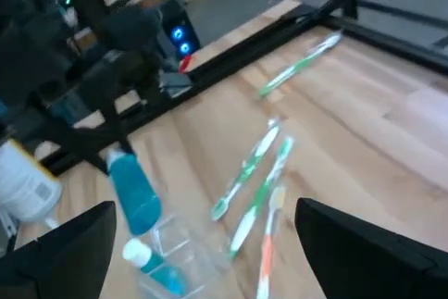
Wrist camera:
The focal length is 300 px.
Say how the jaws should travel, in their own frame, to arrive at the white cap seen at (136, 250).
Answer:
Left 5.6 cm / down 13.2 cm / forward 15.9 cm.
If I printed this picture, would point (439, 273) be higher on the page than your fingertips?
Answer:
No.
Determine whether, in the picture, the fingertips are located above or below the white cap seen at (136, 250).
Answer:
Above.
